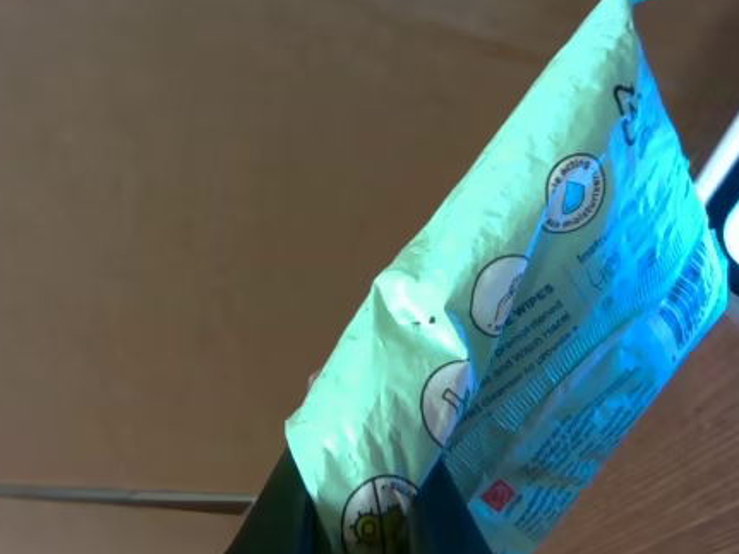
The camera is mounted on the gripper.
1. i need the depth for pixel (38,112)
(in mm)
219 mm
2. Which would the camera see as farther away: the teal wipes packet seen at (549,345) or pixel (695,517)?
pixel (695,517)
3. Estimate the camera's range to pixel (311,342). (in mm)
357 mm
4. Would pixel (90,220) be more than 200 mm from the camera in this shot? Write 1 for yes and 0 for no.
1
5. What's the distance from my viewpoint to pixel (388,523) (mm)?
67 mm
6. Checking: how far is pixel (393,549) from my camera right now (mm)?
62 mm
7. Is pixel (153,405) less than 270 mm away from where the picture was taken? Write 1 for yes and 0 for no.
0
